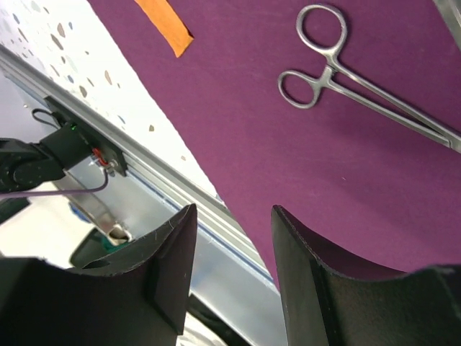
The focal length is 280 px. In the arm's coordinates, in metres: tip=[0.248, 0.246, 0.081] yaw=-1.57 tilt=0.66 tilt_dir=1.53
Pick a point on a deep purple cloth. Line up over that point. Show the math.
Deep purple cloth: pixel (364, 180)
Where the gripper would land: (302, 139)
Error right in the picture: about 0.045 m
Error up in the picture: about -0.010 m
Picture right, in the arm's axes = (cos(yaw), sin(yaw)) = (cos(-1.57), sin(-1.57)) = (0.001, -1.000)
Picture up, in the arm's axes = (-sin(yaw), cos(yaw)) = (1.000, 0.001)
Move = error right * picture right + error up * picture up = 0.045 * (0.001, -1.000) + (-0.010) * (1.000, 0.001) = (-0.010, -0.045) m
Goal = tip + move = (0.248, 0.246) + (-0.010, -0.045) = (0.238, 0.201) m
Distance to move = sqrt((-0.010)^2 + (-0.045)^2) = 0.046 m
Lined up before moving (within 0.02 m)? 0.046 >= 0.02, so no
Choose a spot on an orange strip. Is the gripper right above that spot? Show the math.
Orange strip: pixel (159, 11)
Where the gripper would land: (302, 139)
Error right in the picture: about -0.119 m
Error up in the picture: about 0.055 m
Picture right, in the arm's axes = (cos(yaw), sin(yaw)) = (cos(-1.57), sin(-1.57)) = (0.001, -1.000)
Picture up, in the arm's axes = (-sin(yaw), cos(yaw)) = (1.000, 0.001)
Move = error right * picture right + error up * picture up = -0.119 * (0.001, -1.000) + 0.055 * (1.000, 0.001) = (0.055, 0.119) m
Goal = tip + move = (0.248, 0.246) + (0.055, 0.119) = (0.303, 0.365) m
Distance to move = sqrt(0.055^2 + 0.119^2) = 0.131 m
Lined up (within 0.02 m)? 0.131 >= 0.02, so no
